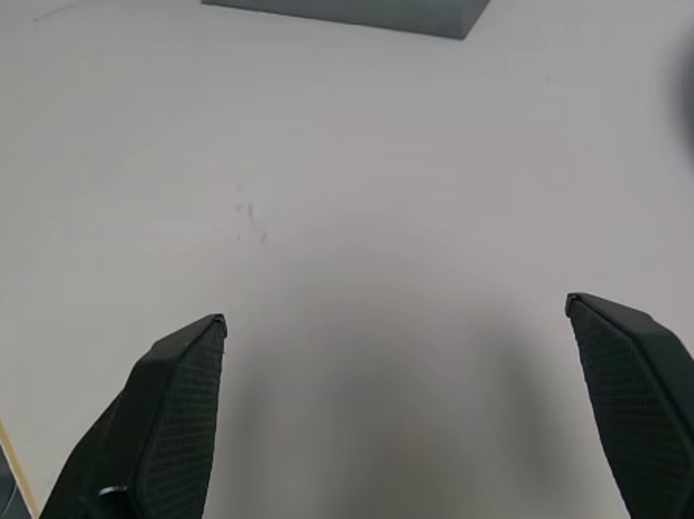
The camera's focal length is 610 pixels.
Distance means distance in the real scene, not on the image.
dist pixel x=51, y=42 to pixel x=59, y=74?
~1.4in.
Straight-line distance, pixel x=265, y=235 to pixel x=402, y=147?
~2.7in.
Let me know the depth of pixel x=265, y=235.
~9.3in.
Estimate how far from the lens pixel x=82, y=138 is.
~11.4in.
